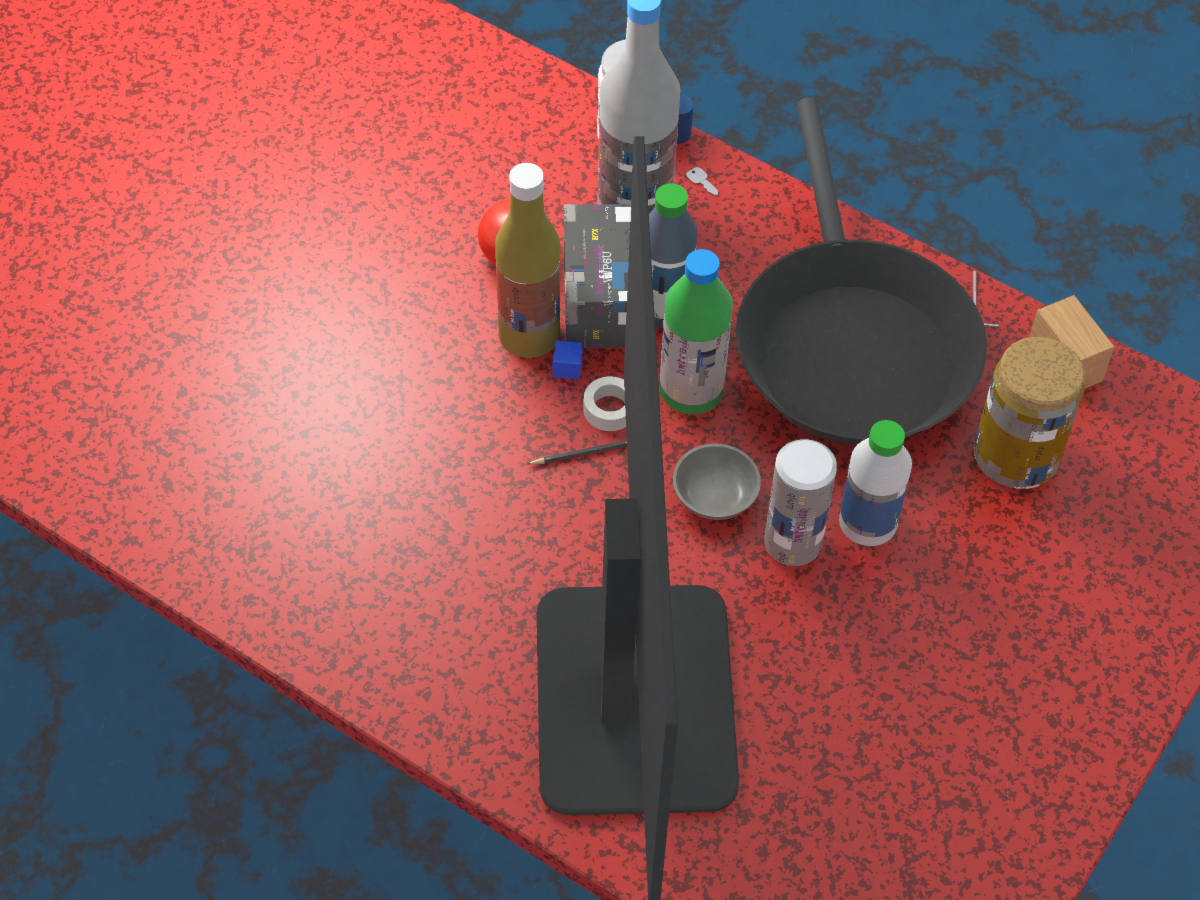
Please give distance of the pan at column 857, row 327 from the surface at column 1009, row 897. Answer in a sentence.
Measured point to point, the pan at column 857, row 327 and the surface at column 1009, row 897 are 0.60 metres apart.
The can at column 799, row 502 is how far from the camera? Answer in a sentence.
The can at column 799, row 502 lies at roughly 1.89 metres from the camera.
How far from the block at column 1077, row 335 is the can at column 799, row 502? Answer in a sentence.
As the crow flies, the can at column 799, row 502 to the block at column 1077, row 335 is 0.36 metres.
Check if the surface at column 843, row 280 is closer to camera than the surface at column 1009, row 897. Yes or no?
no
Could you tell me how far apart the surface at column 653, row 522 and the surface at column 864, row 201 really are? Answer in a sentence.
The distance separating the surface at column 653, row 522 and the surface at column 864, row 201 is roughly 1.88 metres.
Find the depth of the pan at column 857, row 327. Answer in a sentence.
The pan at column 857, row 327 lies at roughly 2.13 metres from the camera.
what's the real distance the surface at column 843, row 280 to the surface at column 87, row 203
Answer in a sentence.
The actual distance between the surface at column 843, row 280 and the surface at column 87, row 203 is close to 0.77 metres.
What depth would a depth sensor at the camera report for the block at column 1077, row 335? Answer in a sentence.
The block at column 1077, row 335 is at a depth of 2.06 metres.
